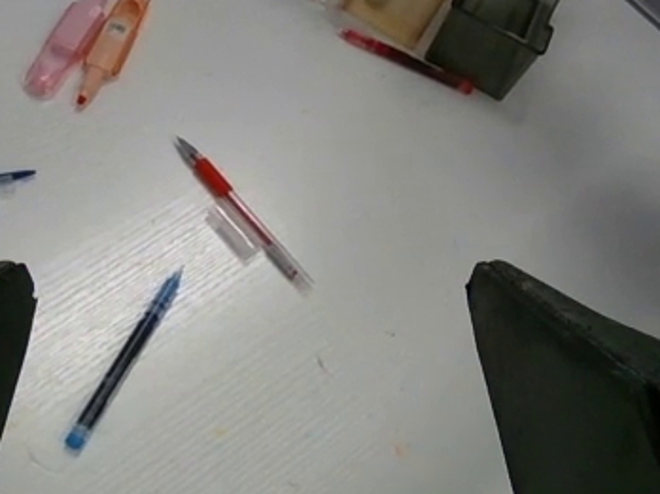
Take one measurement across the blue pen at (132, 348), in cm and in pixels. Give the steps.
Real size ≈ 12.0 cm
Edge pixels: (70, 449), (181, 269)
Apparent size = √((181 - 70)² + (449 - 269)²) = 211 px
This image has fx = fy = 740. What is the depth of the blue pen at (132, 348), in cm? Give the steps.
Distance from the camera = focal length · real size / apparent size = 740 · 12.0 / 211 = 42.1 cm
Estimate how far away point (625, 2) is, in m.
0.723
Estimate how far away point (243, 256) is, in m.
0.472
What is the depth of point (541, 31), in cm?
58.3
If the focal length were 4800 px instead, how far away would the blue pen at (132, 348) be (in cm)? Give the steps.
Distance from the camera = focal length · real size / apparent size = 4800 · 12.0 / 211 = 273.0 cm
